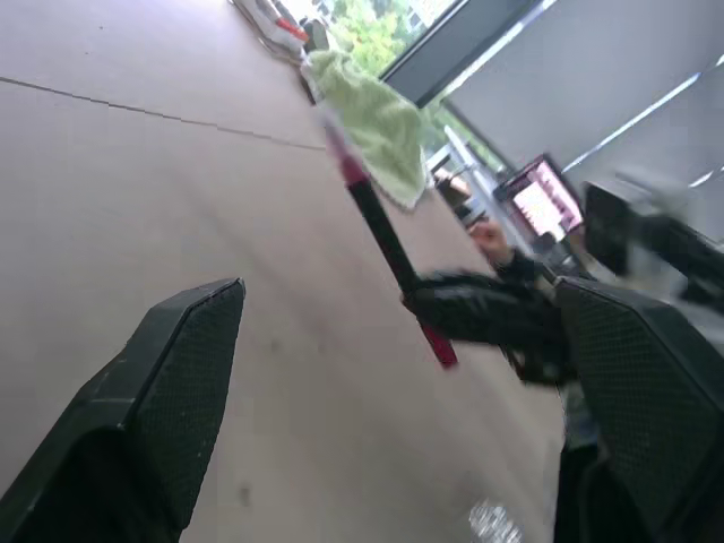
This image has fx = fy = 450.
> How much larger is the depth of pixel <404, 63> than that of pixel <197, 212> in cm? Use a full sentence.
Pixel <404, 63> is farther from the camera than pixel <197, 212> by 81.9 cm.
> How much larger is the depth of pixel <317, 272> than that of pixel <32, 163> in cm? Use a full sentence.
Pixel <317, 272> is farther from the camera than pixel <32, 163> by 10.9 cm.
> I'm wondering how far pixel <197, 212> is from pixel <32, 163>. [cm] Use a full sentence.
Measured in 3D, the distance from pixel <32, 163> to pixel <197, 212> is 7.4 cm.
